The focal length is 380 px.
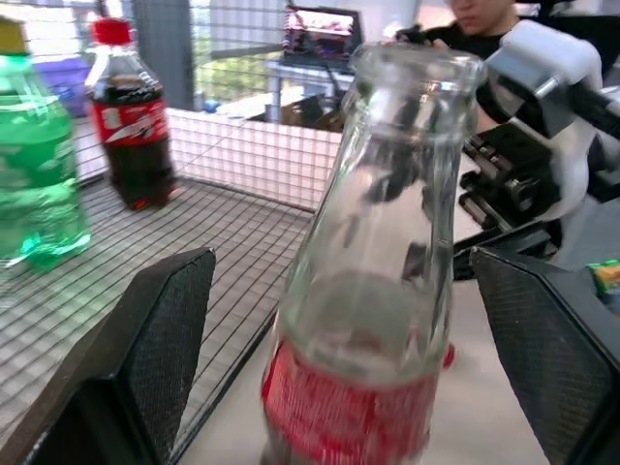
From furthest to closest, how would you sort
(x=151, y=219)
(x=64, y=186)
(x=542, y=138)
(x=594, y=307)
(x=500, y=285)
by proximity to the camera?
(x=151, y=219)
(x=64, y=186)
(x=542, y=138)
(x=500, y=285)
(x=594, y=307)

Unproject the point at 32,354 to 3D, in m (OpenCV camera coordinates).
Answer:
(-0.156, 0.068, 0.213)

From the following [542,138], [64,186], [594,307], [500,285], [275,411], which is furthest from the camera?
[64,186]

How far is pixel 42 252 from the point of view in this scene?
272mm

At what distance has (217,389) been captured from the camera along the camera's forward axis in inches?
7.87

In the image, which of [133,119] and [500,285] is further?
[133,119]

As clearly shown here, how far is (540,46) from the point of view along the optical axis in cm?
16.4

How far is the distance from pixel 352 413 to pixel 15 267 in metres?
0.29

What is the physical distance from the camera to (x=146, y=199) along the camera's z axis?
358 millimetres

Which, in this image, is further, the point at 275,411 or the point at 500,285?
the point at 275,411

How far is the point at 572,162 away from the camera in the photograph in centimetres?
18.9

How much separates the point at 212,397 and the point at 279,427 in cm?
9.5

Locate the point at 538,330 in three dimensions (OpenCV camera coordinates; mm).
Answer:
(43, 19, 72)

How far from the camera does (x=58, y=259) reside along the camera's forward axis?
0.28 m

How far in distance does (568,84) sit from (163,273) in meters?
0.18

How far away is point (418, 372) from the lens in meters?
0.10

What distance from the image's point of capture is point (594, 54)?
0.16 meters

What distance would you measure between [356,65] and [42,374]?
22.1 centimetres

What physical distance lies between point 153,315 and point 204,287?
25 mm

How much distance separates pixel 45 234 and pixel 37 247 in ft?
0.04

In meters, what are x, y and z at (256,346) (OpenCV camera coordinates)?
(-0.032, 0.068, 0.228)

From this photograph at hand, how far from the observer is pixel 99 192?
383 mm

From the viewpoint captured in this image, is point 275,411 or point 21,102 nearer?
point 275,411
